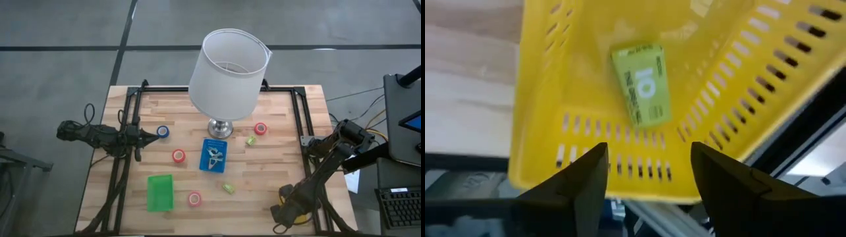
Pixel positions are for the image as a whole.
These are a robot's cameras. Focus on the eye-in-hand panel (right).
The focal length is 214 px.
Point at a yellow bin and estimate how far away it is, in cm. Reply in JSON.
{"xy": [735, 99], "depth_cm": 12.4}
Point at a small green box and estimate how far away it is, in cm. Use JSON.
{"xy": [641, 84], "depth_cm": 13.6}
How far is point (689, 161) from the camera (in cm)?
15.4
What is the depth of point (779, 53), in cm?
10.7
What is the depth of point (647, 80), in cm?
13.4
